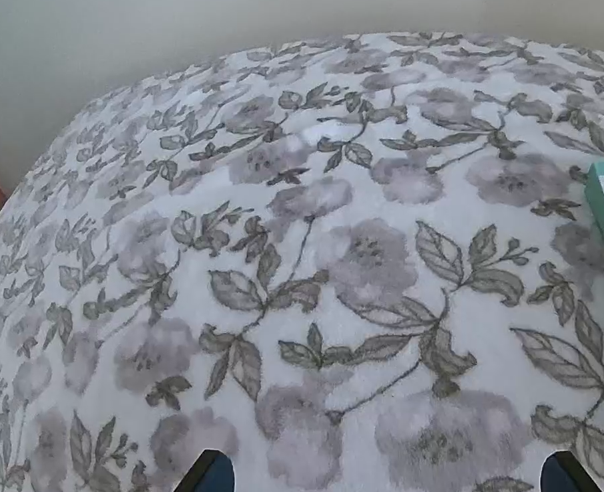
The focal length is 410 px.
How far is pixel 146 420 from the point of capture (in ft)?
0.786

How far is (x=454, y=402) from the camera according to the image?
0.615 ft

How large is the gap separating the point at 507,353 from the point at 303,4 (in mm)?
546

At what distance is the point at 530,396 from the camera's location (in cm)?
17.6

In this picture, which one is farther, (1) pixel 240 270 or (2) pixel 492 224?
(1) pixel 240 270

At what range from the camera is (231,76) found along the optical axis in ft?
1.748

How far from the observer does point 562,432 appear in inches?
6.22

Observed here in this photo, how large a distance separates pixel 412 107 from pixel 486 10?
9.71 inches

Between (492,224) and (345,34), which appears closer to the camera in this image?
(492,224)

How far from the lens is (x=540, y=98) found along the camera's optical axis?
0.329m

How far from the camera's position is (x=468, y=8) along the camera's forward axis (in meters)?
0.451

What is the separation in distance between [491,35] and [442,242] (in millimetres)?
355

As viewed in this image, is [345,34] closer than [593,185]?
No

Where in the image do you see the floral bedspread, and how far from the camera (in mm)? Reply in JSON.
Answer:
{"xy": [319, 284], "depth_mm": 261}

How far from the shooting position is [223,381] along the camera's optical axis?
0.782ft

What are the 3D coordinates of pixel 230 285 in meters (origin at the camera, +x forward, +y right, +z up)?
(0.284, -0.050, -0.026)

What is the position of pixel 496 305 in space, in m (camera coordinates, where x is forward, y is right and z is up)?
(0.214, 0.110, -0.031)

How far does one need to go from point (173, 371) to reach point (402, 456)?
158mm
